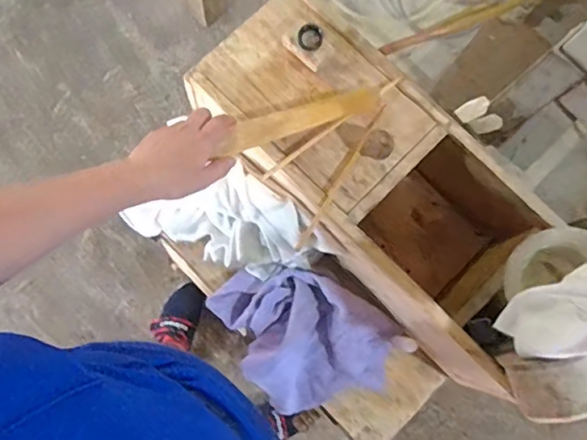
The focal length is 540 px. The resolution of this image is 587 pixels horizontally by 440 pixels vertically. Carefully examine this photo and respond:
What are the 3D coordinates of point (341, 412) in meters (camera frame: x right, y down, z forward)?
(0.065, 0.265, 0.767)

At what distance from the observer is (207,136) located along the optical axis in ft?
1.812

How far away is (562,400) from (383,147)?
0.297 metres

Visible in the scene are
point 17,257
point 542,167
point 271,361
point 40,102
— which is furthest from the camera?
point 40,102

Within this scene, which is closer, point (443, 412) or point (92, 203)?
point (92, 203)

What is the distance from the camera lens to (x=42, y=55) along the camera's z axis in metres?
1.397

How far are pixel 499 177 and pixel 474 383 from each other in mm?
271

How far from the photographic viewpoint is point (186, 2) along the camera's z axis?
1460 mm

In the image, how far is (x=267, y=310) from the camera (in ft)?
2.445

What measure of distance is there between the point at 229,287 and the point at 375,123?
302 millimetres

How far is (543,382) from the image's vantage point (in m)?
0.532

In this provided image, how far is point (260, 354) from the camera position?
0.732m

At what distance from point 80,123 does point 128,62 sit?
0.732 ft

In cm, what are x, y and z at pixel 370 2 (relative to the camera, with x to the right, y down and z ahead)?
(21.3, -60.6, 148.4)

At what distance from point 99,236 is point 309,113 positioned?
0.901m

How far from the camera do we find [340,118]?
0.625 metres

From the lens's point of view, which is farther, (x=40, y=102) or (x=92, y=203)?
(x=40, y=102)

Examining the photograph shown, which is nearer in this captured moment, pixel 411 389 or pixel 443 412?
pixel 411 389

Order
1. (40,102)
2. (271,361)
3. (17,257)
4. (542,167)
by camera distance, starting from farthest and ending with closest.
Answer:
(40,102), (542,167), (271,361), (17,257)

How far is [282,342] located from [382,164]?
26.9cm

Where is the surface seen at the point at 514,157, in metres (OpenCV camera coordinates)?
(0.575, -0.166, 1.435)

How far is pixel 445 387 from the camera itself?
1.370 m

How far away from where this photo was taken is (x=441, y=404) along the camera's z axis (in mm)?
1369
